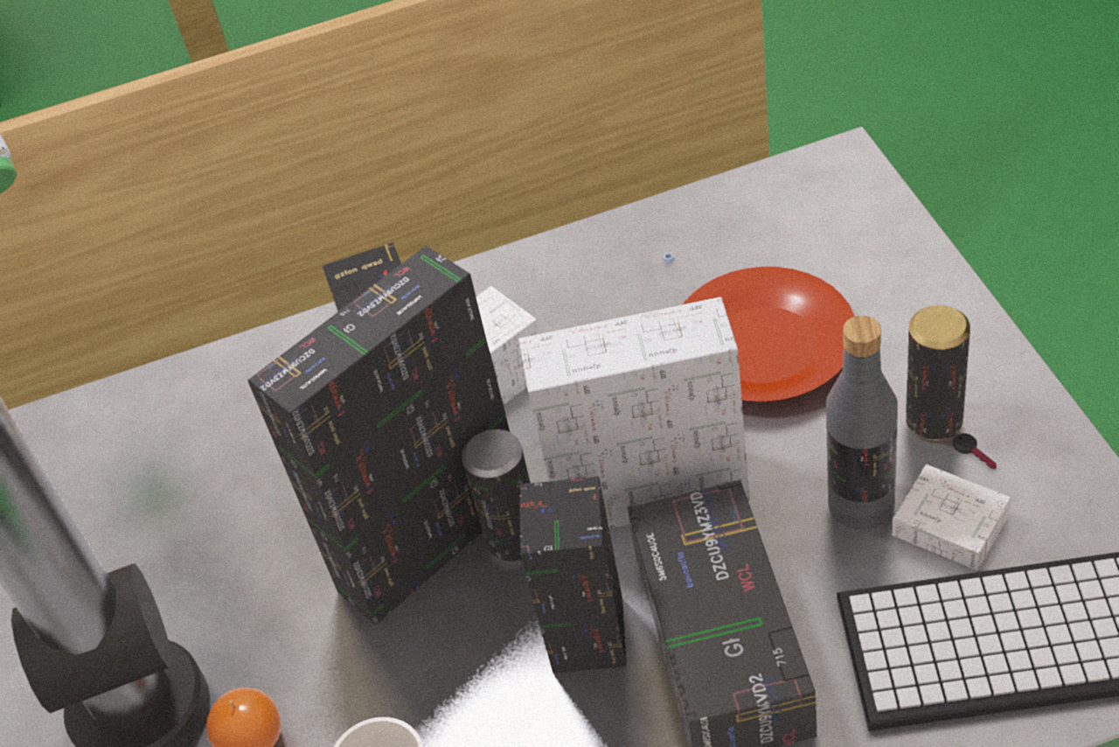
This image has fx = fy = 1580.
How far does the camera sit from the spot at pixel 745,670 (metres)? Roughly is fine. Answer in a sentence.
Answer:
The estimated depth of the spot at pixel 745,670 from the camera is 1.3 metres.
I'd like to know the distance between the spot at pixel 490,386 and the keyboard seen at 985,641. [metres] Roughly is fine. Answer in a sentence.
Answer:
In the real scene, the spot at pixel 490,386 and the keyboard seen at 985,641 are separated by 0.5 metres, point to point.
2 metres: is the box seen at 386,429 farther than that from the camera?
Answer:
nope
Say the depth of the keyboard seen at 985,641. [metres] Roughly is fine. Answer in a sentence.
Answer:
The keyboard seen at 985,641 has a depth from the camera of 1.3 metres.
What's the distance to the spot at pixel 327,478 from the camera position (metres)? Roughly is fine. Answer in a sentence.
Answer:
The z-distance from the camera to the spot at pixel 327,478 is 1.3 metres.
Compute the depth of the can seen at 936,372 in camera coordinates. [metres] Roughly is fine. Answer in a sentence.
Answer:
From the lens, the can seen at 936,372 is about 1.4 metres away.
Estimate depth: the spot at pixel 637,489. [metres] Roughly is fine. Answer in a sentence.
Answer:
In this image, the depth of the spot at pixel 637,489 is roughly 1.4 metres.
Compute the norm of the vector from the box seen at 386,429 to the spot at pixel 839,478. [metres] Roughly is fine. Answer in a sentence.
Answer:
The actual distance between the box seen at 386,429 and the spot at pixel 839,478 is close to 0.4 metres.
